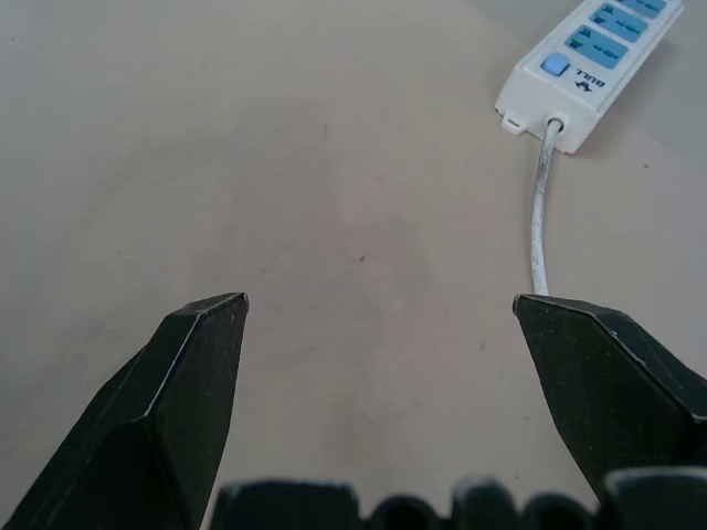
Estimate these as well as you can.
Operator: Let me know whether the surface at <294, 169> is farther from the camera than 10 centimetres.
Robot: yes
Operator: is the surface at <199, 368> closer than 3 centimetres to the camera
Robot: no
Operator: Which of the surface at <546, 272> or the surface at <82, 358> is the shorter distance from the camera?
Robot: the surface at <82, 358>
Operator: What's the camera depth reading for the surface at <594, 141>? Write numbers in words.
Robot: twenty-seven centimetres
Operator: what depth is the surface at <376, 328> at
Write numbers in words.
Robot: twenty-one centimetres
